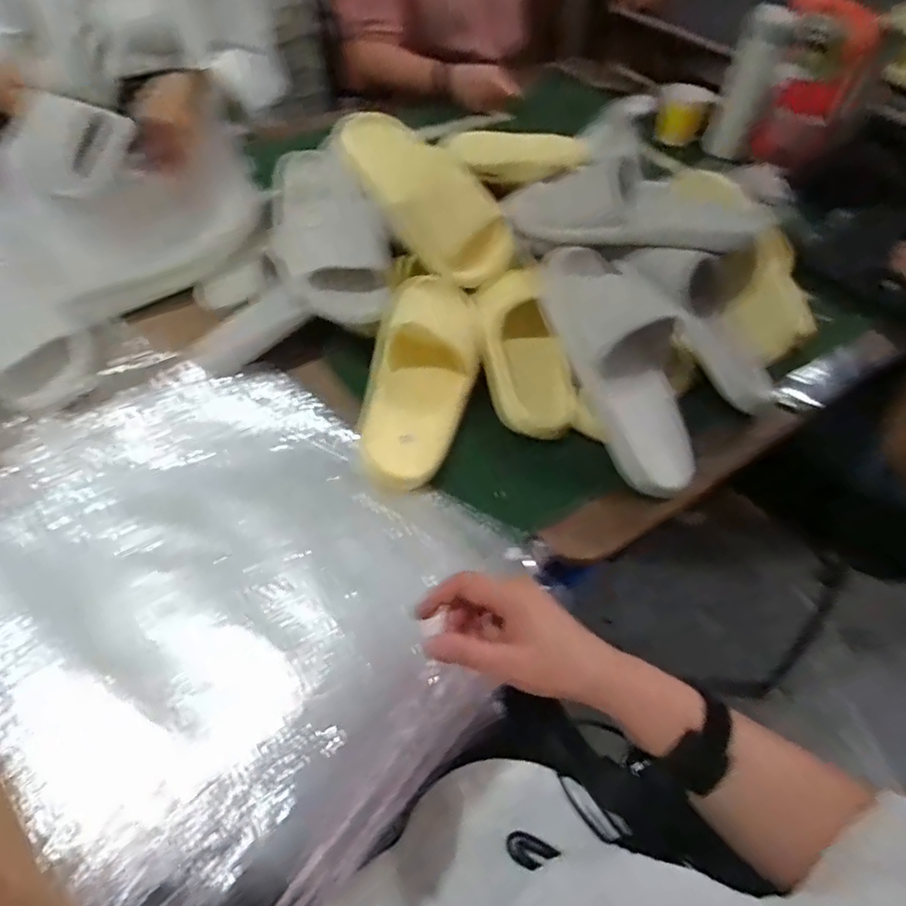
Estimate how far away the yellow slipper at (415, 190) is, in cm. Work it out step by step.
Opposite edges: (347, 116), (499, 276)
True size parallel to the image plane ≈ 25.8 cm
Size in the image = sqrt((499 - 347)^2 + (276 - 116)^2) = 221 px
Focal length ≈ 600 px
Distance from the camera = focal length * true size / size in the image = 600 * 25.8 / 221 = 70.0 cm
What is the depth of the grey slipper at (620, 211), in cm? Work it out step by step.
Opposite edges: (503, 211), (769, 211)
True size parallel to the image plane ≈ 31.0 cm
Size in the image = 769 - 503 = 266 px
Distance from the camera = focal length * true size / size in the image = 600 * 31.0 / 266 = 69.9 cm
